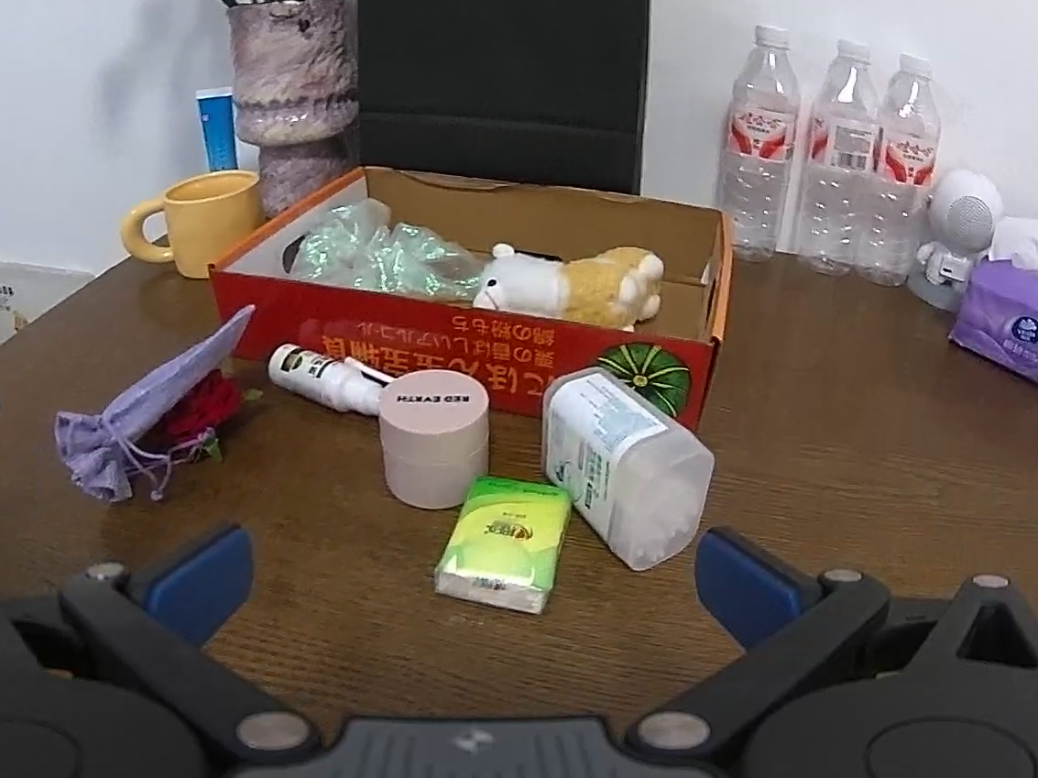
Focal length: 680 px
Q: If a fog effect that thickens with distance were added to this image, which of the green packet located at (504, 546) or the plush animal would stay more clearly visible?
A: the green packet
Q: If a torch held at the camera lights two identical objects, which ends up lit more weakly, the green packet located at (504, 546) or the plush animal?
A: the plush animal
